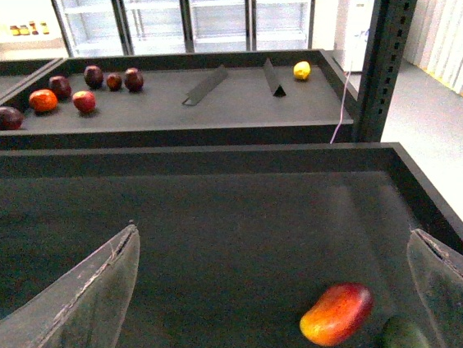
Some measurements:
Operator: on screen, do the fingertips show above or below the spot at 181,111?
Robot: below
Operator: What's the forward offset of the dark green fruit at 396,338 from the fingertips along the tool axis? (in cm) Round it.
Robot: approximately 18 cm
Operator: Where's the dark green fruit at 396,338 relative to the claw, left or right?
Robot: right
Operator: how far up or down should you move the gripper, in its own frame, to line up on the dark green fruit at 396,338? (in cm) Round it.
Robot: down 34 cm
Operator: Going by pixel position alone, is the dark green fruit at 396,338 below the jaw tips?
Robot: yes
